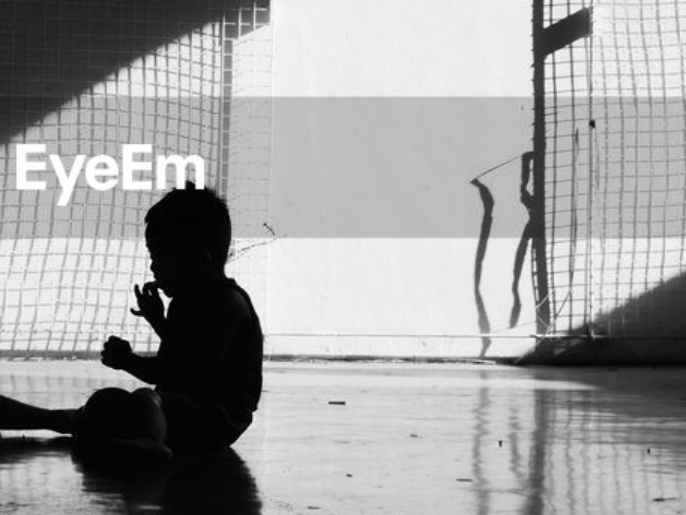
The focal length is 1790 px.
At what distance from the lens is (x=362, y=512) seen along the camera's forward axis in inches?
129

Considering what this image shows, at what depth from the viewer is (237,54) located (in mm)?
7823

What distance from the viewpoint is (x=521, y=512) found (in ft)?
10.9

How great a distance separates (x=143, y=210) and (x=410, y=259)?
4.01ft

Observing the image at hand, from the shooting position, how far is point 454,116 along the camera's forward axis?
26.4 ft

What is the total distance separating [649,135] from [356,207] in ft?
4.48

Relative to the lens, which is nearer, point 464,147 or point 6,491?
point 6,491

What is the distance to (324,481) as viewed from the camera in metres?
3.74

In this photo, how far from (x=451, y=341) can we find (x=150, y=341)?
1339mm

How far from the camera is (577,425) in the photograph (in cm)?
513

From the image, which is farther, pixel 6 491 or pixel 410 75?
pixel 410 75

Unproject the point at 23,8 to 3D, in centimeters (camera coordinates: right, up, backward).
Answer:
(-138, 108, -766)

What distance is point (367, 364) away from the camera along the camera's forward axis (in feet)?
25.5

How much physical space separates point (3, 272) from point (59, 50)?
3.24 ft

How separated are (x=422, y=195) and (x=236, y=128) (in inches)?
35.3

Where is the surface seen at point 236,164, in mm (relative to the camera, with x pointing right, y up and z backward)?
(-466, 407, -7804)

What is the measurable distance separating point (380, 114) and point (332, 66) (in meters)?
0.30

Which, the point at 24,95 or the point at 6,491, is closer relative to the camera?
the point at 6,491

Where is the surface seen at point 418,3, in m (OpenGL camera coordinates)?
(0.34, 1.14, -8.03)

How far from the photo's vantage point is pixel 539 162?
8.06 m

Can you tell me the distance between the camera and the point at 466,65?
26.5ft
